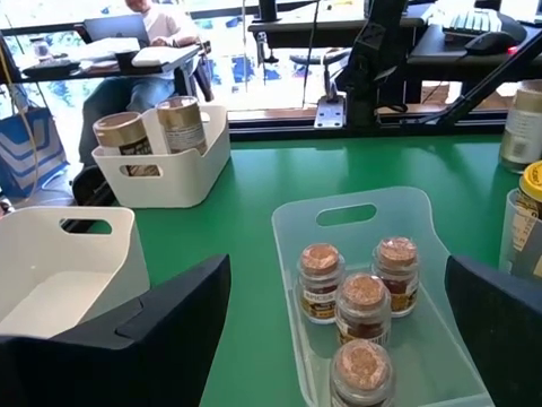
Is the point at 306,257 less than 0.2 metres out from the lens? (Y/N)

N

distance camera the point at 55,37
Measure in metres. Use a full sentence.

Measured from the camera, the point at 55,37 is 3.019 metres away.

